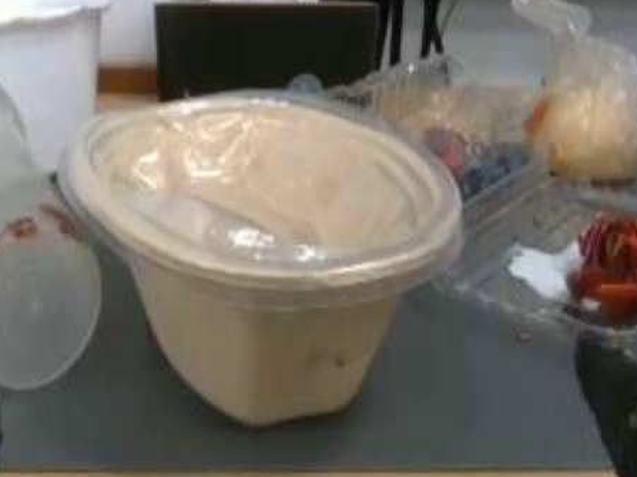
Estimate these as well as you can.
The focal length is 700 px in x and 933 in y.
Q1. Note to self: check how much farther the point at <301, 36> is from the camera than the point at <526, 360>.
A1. about 39.7 cm

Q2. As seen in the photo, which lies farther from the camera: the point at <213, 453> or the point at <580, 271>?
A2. the point at <580, 271>

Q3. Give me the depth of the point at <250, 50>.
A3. about 73.2 cm

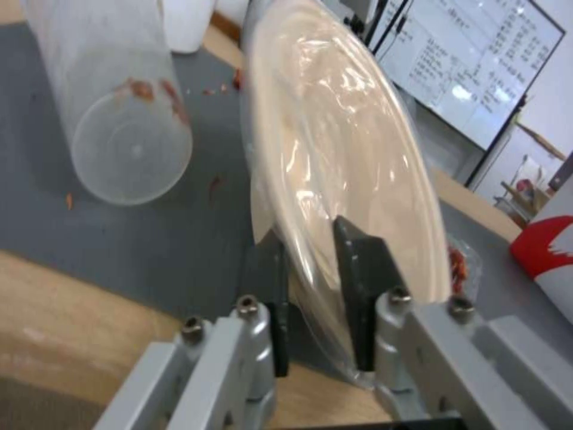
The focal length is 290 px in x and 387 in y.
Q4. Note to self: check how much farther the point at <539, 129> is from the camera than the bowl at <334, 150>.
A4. about 249.1 cm

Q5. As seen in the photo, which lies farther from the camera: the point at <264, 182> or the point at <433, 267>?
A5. the point at <433, 267>

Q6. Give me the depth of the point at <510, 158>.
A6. about 265.6 cm

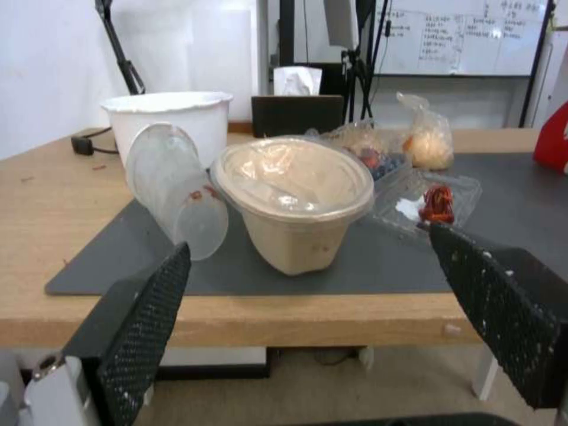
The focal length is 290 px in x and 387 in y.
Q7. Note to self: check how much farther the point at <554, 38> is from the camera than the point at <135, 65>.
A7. about 154.2 cm

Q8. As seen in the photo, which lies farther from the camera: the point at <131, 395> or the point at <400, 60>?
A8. the point at <400, 60>

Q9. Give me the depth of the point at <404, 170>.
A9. about 47.8 cm

